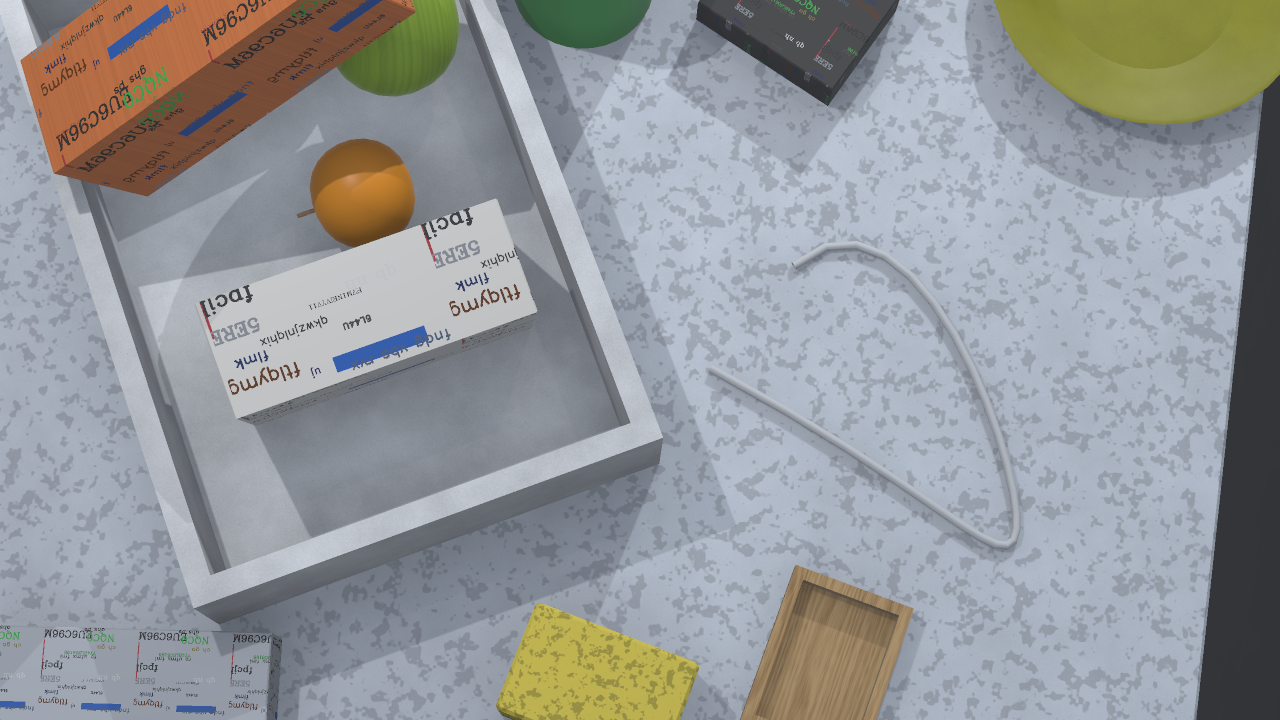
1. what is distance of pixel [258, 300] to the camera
43.1 inches
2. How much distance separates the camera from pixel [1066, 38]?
49.1 inches
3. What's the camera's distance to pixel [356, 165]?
45.7 inches
